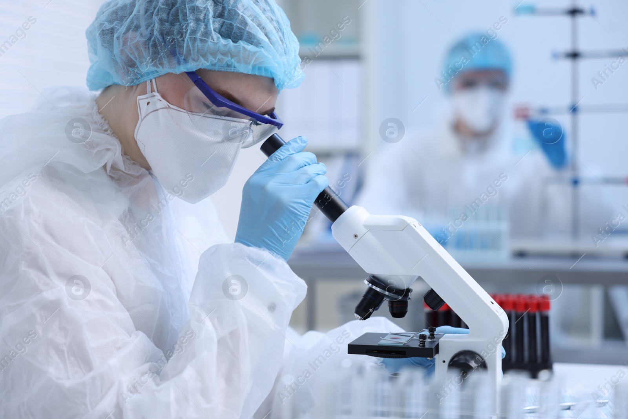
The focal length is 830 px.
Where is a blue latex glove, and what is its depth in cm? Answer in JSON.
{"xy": [424, 361], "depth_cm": 100.9}
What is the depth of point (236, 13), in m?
0.969
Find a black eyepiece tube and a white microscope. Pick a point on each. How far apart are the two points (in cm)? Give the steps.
Black eyepiece tube: at (323, 197), depth ≈ 97.8 cm
White microscope: at (396, 276), depth ≈ 93.3 cm
Gap in the image plane ≈ 12.0 cm
Depth gap = 97.8 - 93.3 = 4.5 cm
Distance = √(gap in the image plane² + depth gap²) = √(12.0² + 4.5²) = 12.8 cm
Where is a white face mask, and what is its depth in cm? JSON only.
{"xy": [188, 145], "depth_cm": 98.9}
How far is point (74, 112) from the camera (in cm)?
100.6
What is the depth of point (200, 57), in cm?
95.8
